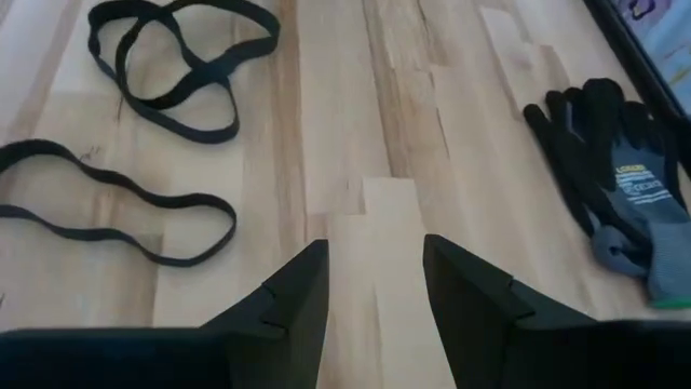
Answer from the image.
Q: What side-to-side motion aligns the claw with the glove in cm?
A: right by 23.8 cm
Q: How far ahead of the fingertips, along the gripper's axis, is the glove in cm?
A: 22.7 cm
